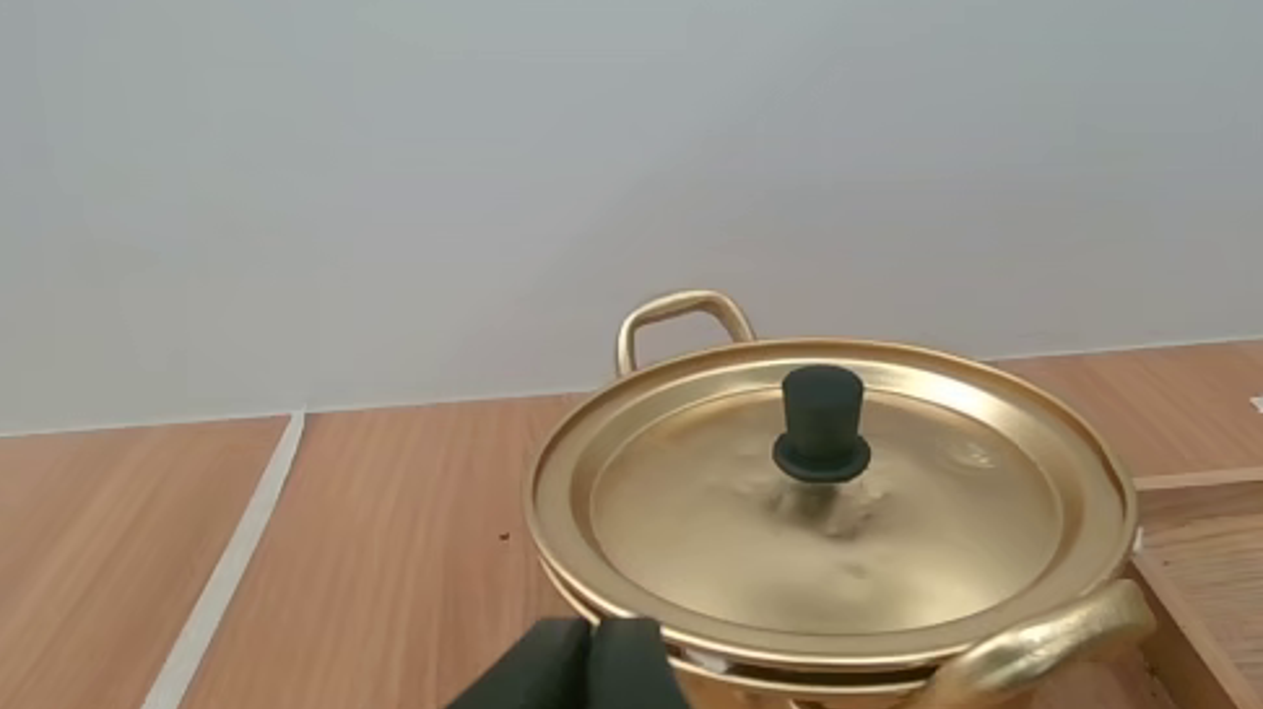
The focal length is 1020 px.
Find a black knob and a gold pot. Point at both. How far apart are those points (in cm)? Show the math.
Black knob: at (822, 450), depth ≈ 28.1 cm
Gold pot: at (869, 536), depth ≈ 26.3 cm
Gap in the image plane ≈ 2.4 cm
Depth gap = 28.1 - 26.3 = 1.8 cm
Distance = √(gap in the image plane² + depth gap²) = √(2.4² + 1.8²) = 3.0 cm
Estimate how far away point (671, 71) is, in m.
0.426
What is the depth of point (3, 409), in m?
0.476
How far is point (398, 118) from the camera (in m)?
0.426
